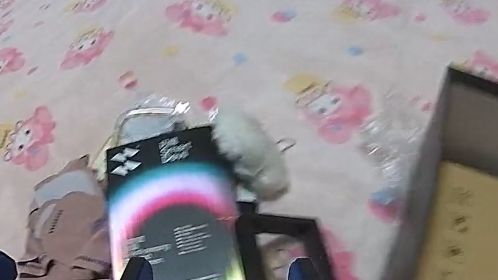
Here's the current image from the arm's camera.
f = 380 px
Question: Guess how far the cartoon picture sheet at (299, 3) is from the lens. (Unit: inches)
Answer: 19.3 in

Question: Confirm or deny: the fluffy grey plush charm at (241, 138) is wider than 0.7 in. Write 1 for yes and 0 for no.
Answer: 1

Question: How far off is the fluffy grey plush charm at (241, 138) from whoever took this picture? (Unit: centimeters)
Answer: 31.0 cm

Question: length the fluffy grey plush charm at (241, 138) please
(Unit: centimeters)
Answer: 9.1 cm

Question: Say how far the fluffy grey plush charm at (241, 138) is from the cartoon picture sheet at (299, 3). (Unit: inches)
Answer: 11.6 in

